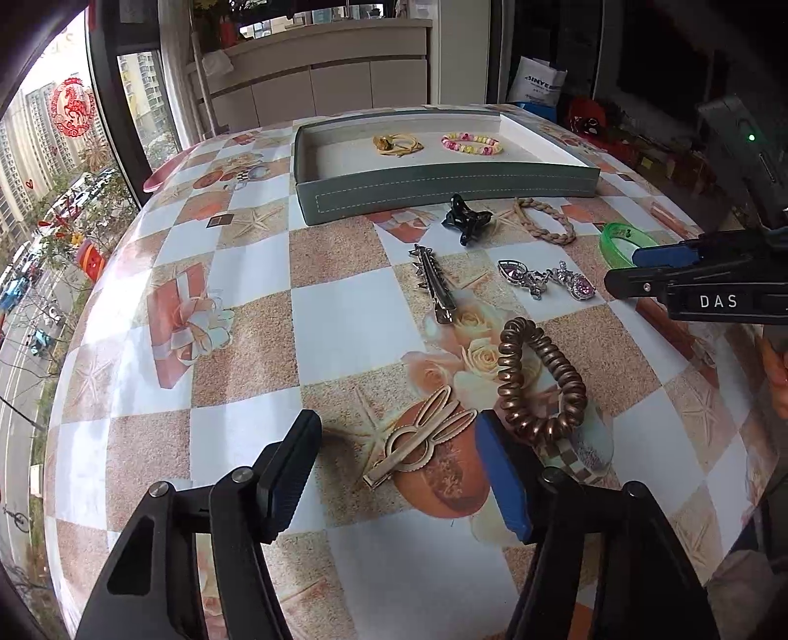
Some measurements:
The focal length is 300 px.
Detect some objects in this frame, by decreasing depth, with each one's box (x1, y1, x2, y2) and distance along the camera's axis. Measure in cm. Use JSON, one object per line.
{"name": "colorful bead bracelet", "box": [441, 132, 503, 155], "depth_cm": 28.9}
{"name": "gray shallow box", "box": [294, 108, 599, 225], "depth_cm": 26.9}
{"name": "braided beige hair tie", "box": [514, 198, 576, 245], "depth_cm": 21.9}
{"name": "black hair clip", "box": [442, 194, 492, 246], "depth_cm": 18.7}
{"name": "brown spiral hair tie", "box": [497, 317, 588, 446], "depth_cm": 13.4}

